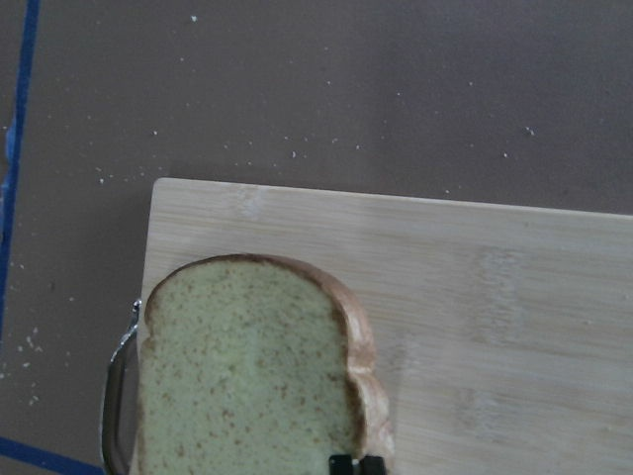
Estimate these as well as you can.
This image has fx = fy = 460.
what is distance of point (197,169) to the camera
Use mm.
238 mm
what is distance of point (371,299) to the camera
Use mm.
199 mm
what is distance of point (122,309) to the camera
Use mm.
248 mm
what is distance of point (227,335) to the camera
Use mm.
171 mm
what is distance of point (191,422) to the camera
Use mm.
172 mm
